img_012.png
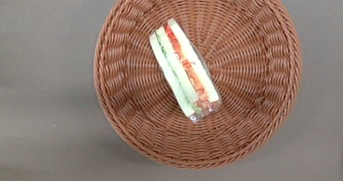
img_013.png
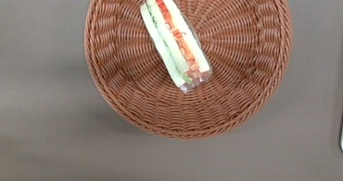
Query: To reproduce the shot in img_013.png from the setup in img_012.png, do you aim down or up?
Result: down
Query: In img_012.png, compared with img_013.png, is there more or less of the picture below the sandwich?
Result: less
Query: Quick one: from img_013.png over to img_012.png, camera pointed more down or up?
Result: up
